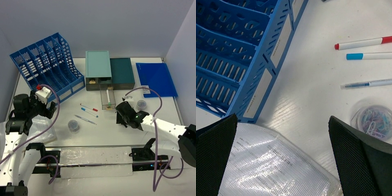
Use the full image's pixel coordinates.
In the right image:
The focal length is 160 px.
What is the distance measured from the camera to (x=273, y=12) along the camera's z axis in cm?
22.1

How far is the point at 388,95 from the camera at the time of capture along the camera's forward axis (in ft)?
1.02

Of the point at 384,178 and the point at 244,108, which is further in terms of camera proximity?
the point at 244,108

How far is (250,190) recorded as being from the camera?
297 mm

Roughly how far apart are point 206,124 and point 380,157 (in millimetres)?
347

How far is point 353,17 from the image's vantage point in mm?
346

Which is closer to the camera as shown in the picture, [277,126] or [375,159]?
[375,159]

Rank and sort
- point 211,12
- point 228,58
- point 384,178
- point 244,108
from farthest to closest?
1. point 228,58
2. point 211,12
3. point 244,108
4. point 384,178

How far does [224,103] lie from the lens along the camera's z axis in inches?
12.93

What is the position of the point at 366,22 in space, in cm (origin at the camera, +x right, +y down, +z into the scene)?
(15.3, -16.0, 34.1)

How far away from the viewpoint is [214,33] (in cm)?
22.3

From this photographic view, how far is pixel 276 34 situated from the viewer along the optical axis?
250mm

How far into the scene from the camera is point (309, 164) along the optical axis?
29.7 centimetres

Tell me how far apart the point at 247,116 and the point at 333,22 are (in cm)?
26.4

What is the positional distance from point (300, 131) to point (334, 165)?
0.09m

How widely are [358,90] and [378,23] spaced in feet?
0.50

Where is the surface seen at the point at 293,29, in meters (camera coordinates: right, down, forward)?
(-0.001, -0.142, 0.332)

